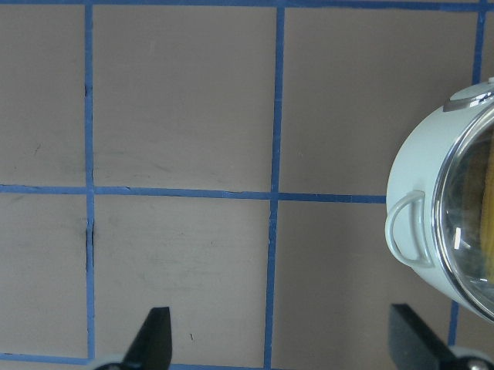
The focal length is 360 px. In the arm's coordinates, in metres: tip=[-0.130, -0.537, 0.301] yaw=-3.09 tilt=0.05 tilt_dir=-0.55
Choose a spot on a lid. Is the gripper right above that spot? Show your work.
Lid: at (475, 254)
Spot straight below the gripper: (269, 213)
Error right in the picture ≈ 0.226 m
Error up in the picture ≈ -0.038 m
Picture right, in the arm's axes = (cos(yaw), sin(yaw)) = (cos(-3.09), sin(-3.09)) = (-0.999, -0.052)
Picture up, in the arm's axes = (-sin(yaw), cos(yaw)) = (0.052, -0.999)
Move = error right × picture right + error up × picture up = 0.226 × (-0.999, -0.052) + (-0.038) × (0.052, -0.999) = (-0.228, 0.026) m
Target = tip + move = (-0.130, -0.537) + (-0.228, 0.026) = (-0.358, -0.511) m
Length of the move = √((-0.228)² + 0.026²) = 0.229 m
Lined up (within 0.02 m)? 0.229 ≥ 0.02, so no
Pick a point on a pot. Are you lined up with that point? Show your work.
Pot: at (440, 196)
Spot straight below the gripper: (269, 213)
Error right in the picture ≈ 0.150 m
Error up in the picture ≈ 0.035 m
Picture right, in the arm's axes = (cos(yaw), sin(yaw)) = (cos(-3.09), sin(-3.09)) = (-0.999, -0.052)
Picture up, in the arm's axes = (-sin(yaw), cos(yaw)) = (0.052, -0.999)
Move = error right × picture right + error up × picture up = 0.150 × (-0.999, -0.052) + 0.035 × (0.052, -0.999) = (-0.148, -0.043) m
Target = tip + move = (-0.130, -0.537) + (-0.148, -0.043) = (-0.278, -0.580) m
Length of the move = √((-0.148)² + (-0.043)²) = 0.154 m
Lined up (within 0.02 m)? 0.154 ≥ 0.02, so no
